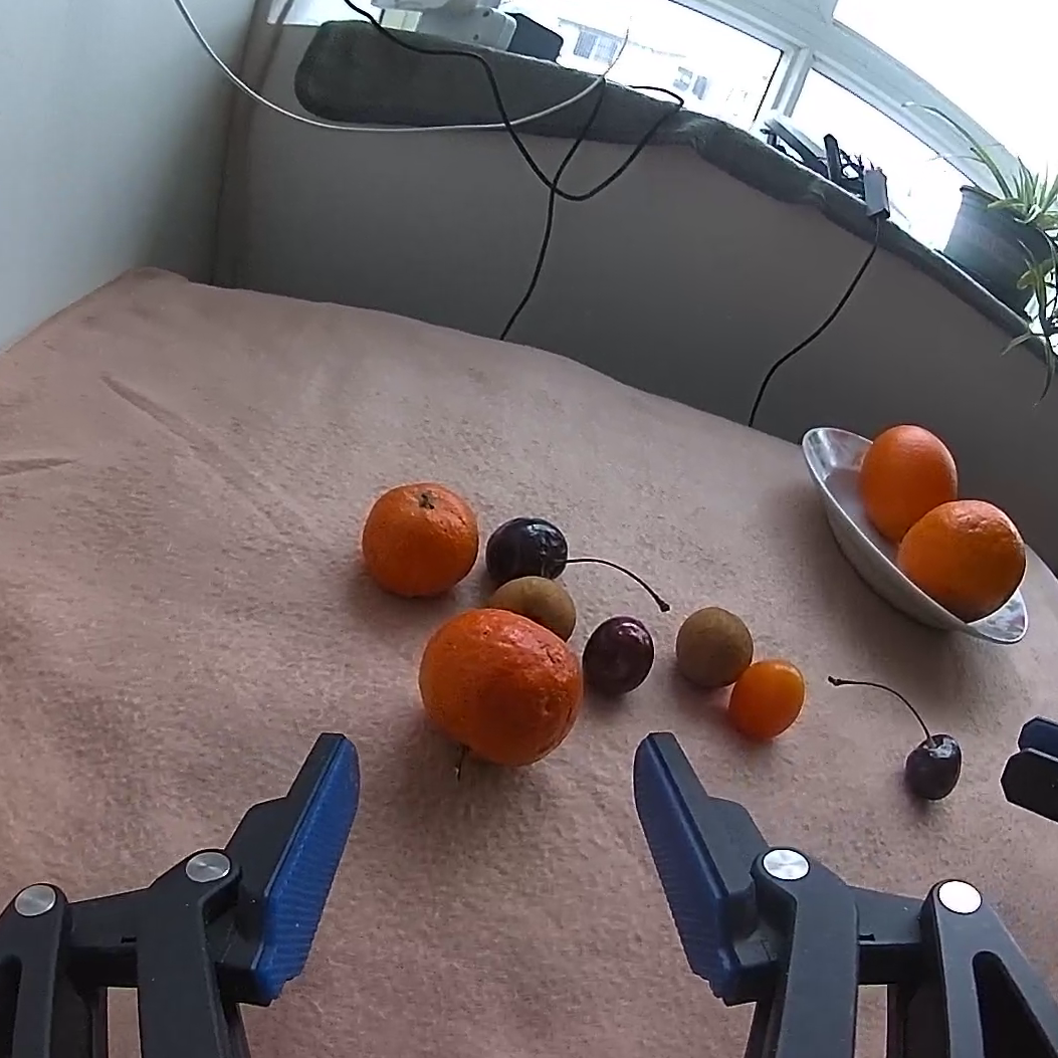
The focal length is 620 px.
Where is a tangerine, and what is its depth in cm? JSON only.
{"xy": [500, 683], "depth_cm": 13.8}
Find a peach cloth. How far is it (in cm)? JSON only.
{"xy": [87, 615], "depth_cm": 15.2}
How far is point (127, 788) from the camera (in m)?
0.123
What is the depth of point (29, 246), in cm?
20.7
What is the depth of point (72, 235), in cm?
24.0
